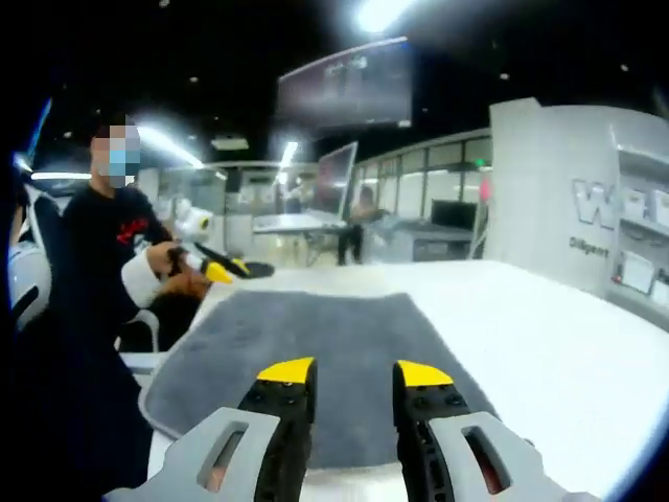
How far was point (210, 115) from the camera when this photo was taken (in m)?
2.385

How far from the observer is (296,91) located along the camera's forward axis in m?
0.665

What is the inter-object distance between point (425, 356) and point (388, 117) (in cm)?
57.8

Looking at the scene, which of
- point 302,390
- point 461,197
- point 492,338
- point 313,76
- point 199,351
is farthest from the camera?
point 461,197

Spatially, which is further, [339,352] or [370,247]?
[370,247]

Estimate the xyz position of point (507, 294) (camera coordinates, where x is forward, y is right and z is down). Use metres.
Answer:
(0.499, 0.445, 0.095)

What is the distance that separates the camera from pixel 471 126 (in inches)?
105.41

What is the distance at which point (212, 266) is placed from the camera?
0.347 meters

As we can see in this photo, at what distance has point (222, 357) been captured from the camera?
0.705ft

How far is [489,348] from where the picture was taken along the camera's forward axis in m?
0.274

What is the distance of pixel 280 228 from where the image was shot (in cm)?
57.2

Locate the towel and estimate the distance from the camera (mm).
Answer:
(324,335), 295 mm

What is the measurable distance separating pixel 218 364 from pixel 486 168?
12.546ft

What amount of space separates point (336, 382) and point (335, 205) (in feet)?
1.727

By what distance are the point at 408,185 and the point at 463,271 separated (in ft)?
13.904

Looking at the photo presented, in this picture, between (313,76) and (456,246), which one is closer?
(313,76)

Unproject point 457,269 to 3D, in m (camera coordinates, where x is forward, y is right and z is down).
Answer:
(0.731, 0.392, 0.031)

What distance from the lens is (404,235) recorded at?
2258 millimetres
